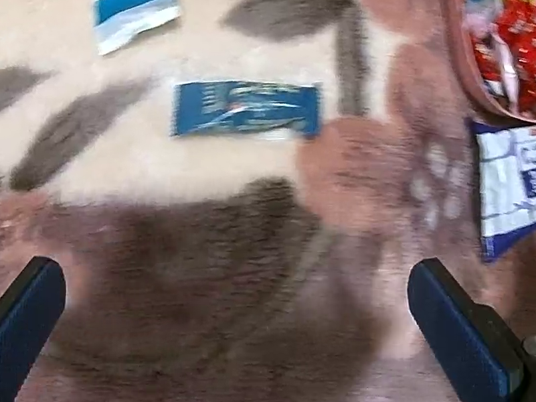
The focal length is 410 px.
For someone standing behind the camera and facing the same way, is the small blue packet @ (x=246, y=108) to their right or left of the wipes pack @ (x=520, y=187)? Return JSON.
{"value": "left"}
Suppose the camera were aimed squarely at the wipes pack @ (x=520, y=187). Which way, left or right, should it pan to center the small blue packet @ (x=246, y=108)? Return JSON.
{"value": "left"}
